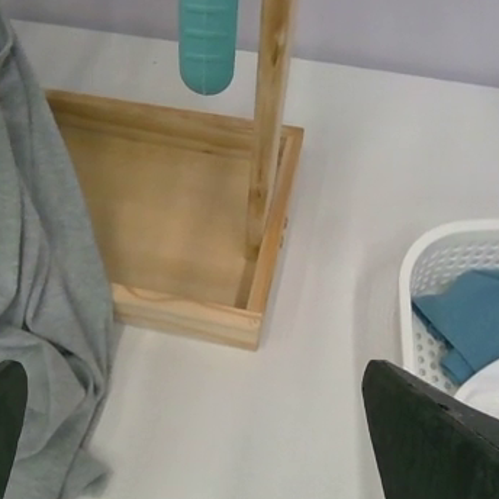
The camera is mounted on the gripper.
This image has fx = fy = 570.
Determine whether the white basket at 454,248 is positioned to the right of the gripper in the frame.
yes
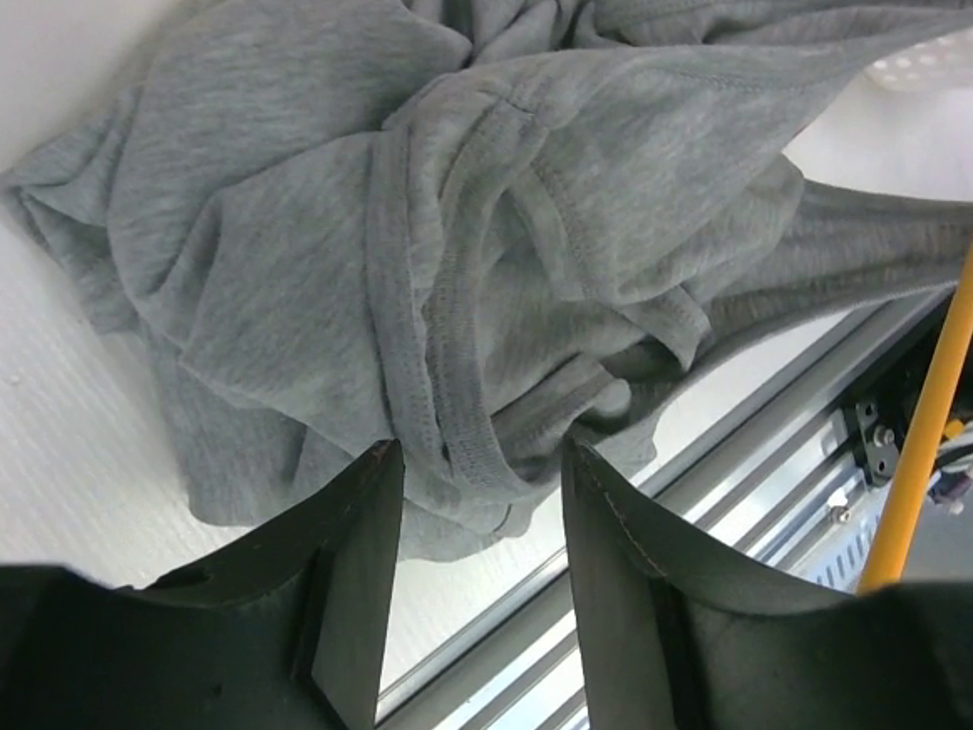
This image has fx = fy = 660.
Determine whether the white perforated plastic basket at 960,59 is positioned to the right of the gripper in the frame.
yes
